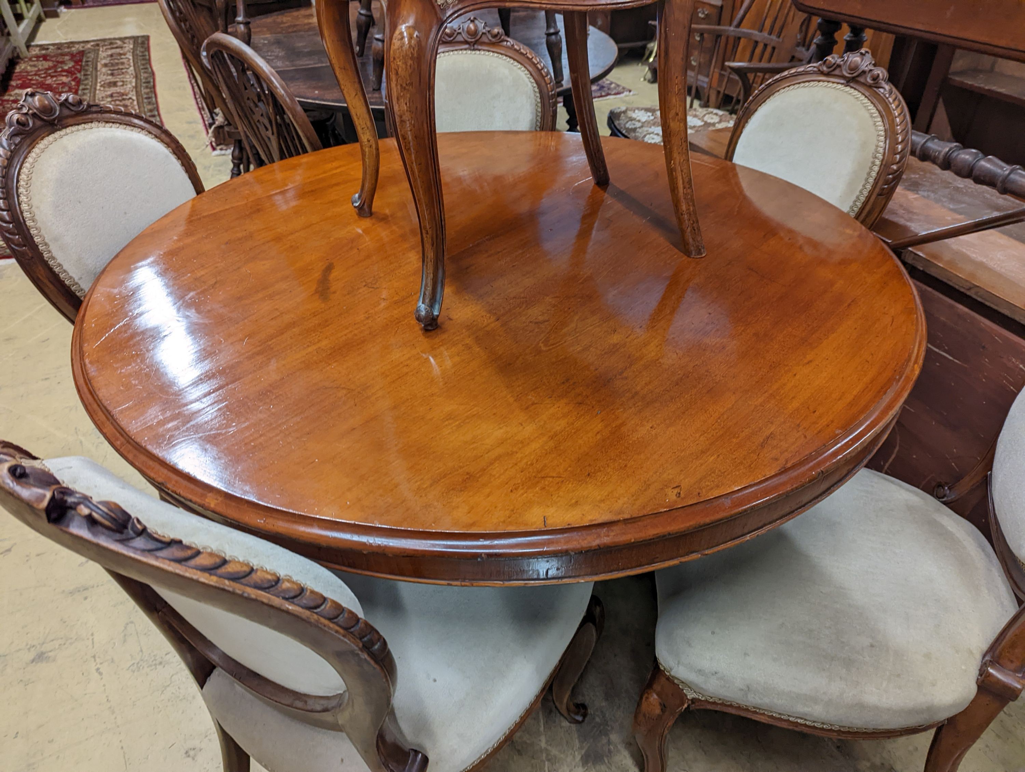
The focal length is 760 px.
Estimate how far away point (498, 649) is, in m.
1.047
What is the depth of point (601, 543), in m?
0.818
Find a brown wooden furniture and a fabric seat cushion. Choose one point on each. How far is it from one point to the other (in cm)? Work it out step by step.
Brown wooden furniture: pixel (516, 372), depth ≈ 101.2 cm
Fabric seat cushion: pixel (839, 611), depth ≈ 109.5 cm
Offset across the image ≈ 57.9 cm
Depth offset = 109.5 - 101.2 = 8.3 cm
Straight-line distance = sqrt(offset across the image^2 + depth offset^2) = sqrt(57.9^2 + 8.3^2) = 58.5 cm
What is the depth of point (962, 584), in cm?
112.4
